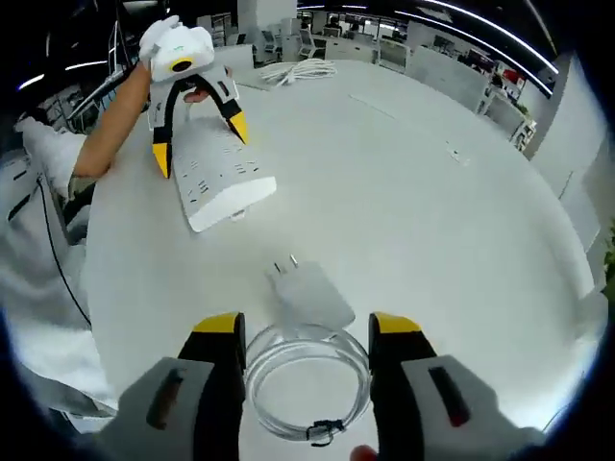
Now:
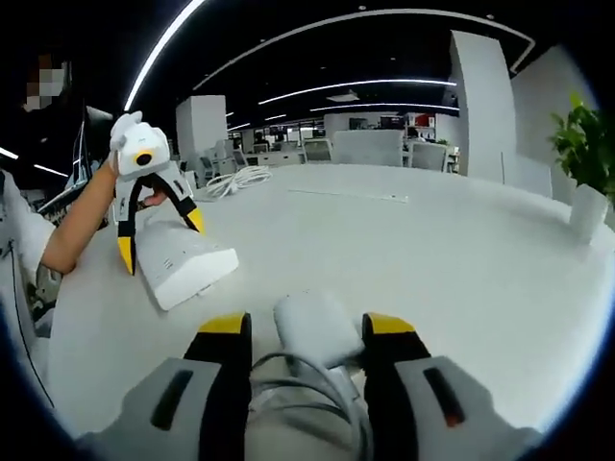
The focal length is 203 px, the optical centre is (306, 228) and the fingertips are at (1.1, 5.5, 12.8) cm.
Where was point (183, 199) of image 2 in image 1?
[226, 101]
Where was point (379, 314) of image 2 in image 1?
[386, 314]
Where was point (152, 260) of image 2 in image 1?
[187, 176]
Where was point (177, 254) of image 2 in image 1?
[213, 176]
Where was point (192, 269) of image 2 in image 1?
[227, 198]
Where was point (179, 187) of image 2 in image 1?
[224, 89]
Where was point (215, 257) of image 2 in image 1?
[252, 186]
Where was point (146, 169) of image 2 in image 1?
[185, 73]
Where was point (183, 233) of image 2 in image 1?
[224, 141]
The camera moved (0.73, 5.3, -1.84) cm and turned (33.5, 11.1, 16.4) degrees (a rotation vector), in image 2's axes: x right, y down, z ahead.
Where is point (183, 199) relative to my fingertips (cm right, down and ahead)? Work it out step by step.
In image 1: (226, 101)
Lens distortion: too large to triangulate
Estimated depth ≈ 24.0 cm
Right of the camera ≈ -17.1 cm
Down from the camera ≈ -4.0 cm
Offset = (right, down, depth) - fingertips = (-17.1, -4.0, 24.0) - (1.1, 5.5, 12.8) = (-18.2, -9.5, 11.2) cm
Between the fingers? no
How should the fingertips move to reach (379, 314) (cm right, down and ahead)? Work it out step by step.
In image 1: (386, 314)
Lens distortion: large, but it has little effect on this depth
Without the rotation = (386, 314) rotated by (-33.5, -11.1, -16.4) degrees = (424, 466)
Parallax in y = 466 - 314 = 152 px
Pixels from centre = 466 - 228 = 238 px
Depth = (focal length · move down - pixels from centre · move ahead) / parallax = (203 · 5.3 - 238 · (-1.84)) / 152 = (1075.9 - (-437.92)) / 152 = 1513.82 / 152 = 10.0 cm
Right of the camera ≈ 4.0 cm
Down from the camera ≈ 4.8 cm
Offset = (right, down, depth) - fingertips = (4.0, 4.8, 10.0) - (1.1, 5.5, 12.8) = (2.9, -0.7, -2.8) cm
Between the fingers? maybe
